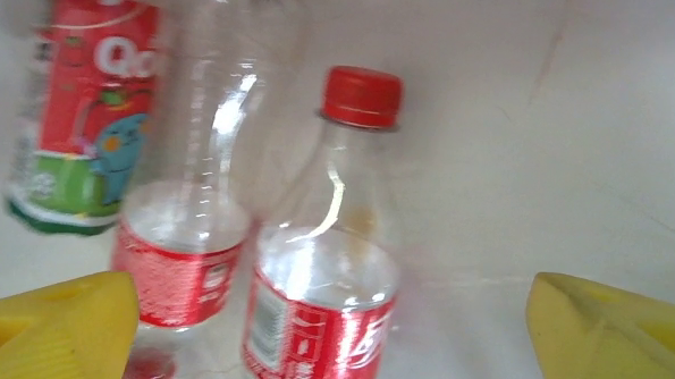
From which side of the photo should a sideways-moving cover start so that the loose red cap seen at (145, 378) stays visible longer than the red-capped bottle seen at (329, 308), left or right?

right

If a scanner moves across this frame left to right, which of the loose red cap seen at (145, 378) or the red-capped bottle seen at (329, 308) gets scanned earlier?

the loose red cap

If the image were displayed upside down on a monitor, which of the loose red cap seen at (145, 378) or the red-capped bottle seen at (329, 308) would a viewer see further down the screen?

the red-capped bottle

Scanning the photo from top to bottom, which of the loose red cap seen at (145, 378) or the red-capped bottle seen at (329, 308) would you reach last?

the loose red cap

